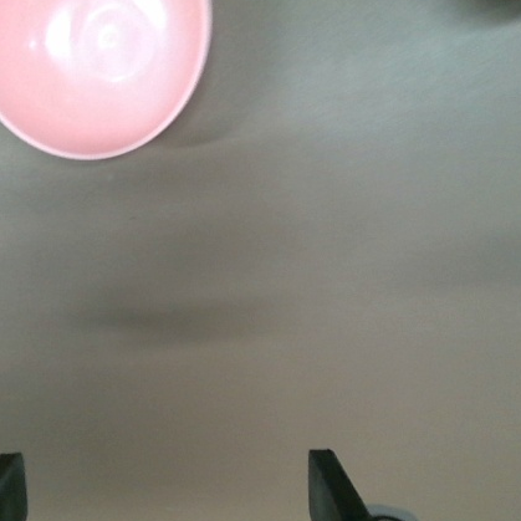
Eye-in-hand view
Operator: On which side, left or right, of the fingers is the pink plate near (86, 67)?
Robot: left
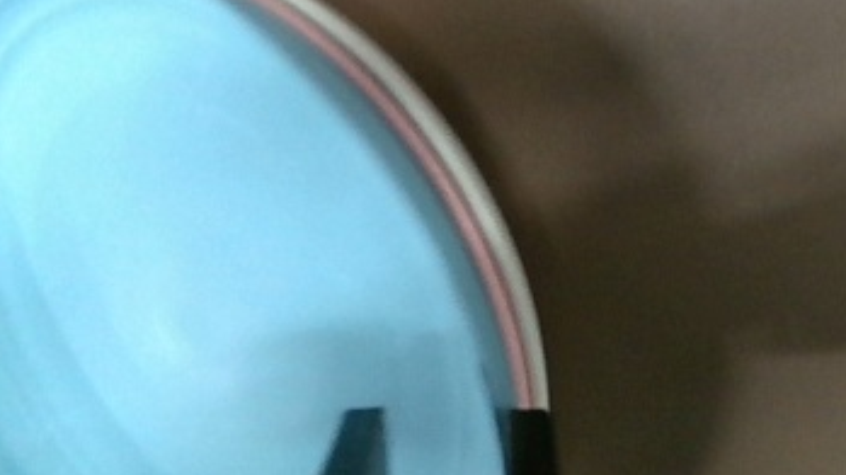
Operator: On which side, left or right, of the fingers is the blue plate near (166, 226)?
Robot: left
